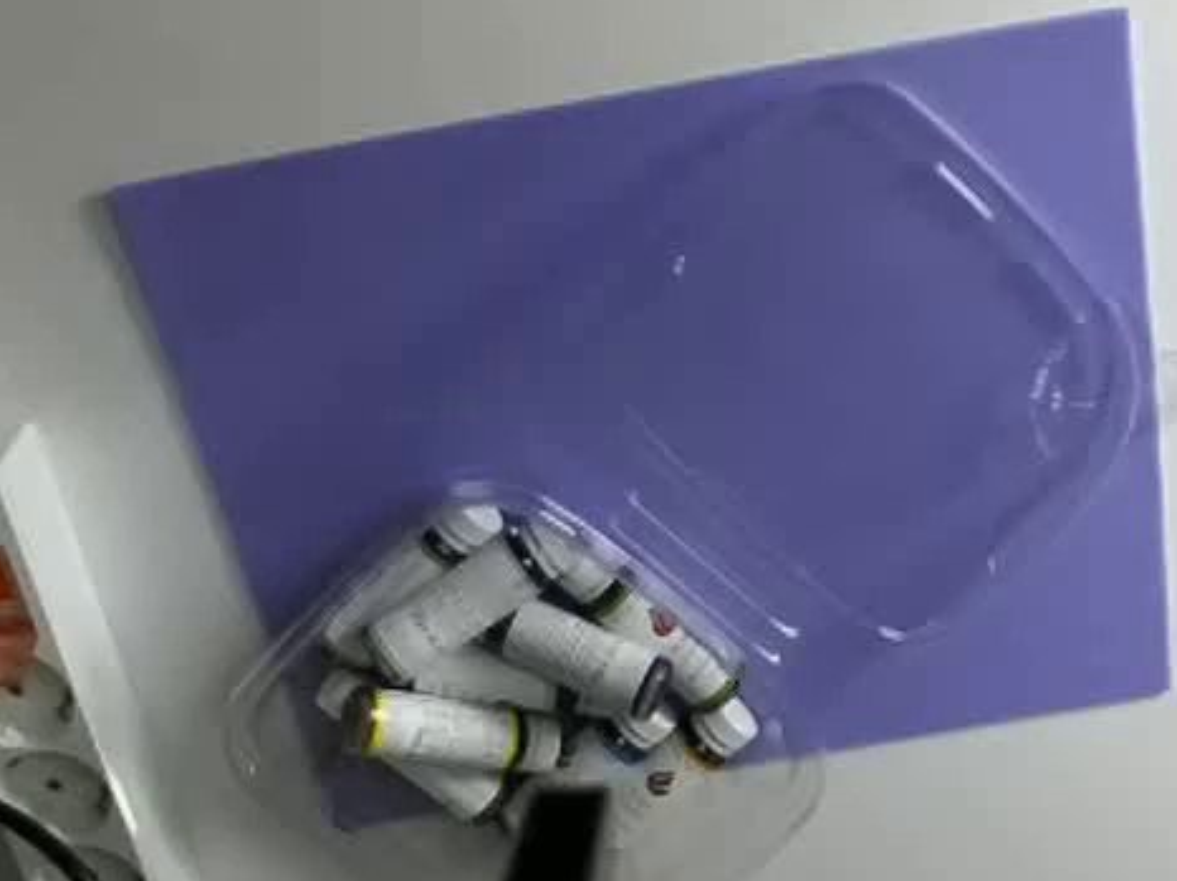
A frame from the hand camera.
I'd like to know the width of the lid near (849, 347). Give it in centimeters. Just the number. 18.2
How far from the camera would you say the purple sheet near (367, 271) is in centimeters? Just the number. 60.9
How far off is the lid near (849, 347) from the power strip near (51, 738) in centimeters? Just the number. 31.2
